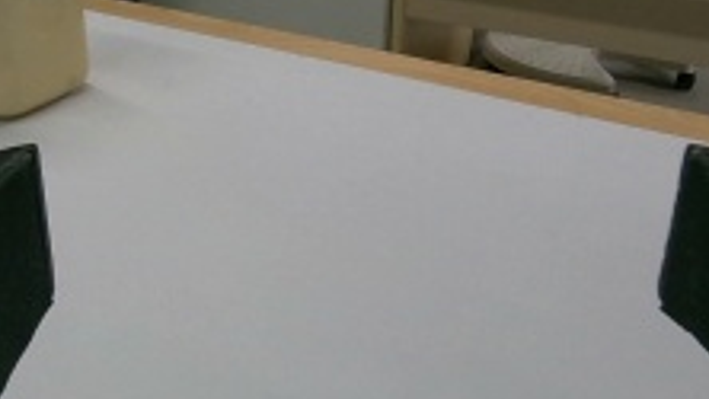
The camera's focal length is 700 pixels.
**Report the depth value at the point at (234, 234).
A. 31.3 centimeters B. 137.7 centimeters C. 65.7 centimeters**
A

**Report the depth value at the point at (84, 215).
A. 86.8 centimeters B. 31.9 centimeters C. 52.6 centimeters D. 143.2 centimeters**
B

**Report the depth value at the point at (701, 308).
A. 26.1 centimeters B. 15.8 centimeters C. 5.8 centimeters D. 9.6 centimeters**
D

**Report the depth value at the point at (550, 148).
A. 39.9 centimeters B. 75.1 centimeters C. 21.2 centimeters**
A

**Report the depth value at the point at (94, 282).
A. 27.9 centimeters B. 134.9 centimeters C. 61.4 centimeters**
A

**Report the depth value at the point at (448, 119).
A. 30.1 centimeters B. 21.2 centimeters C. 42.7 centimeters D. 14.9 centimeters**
C

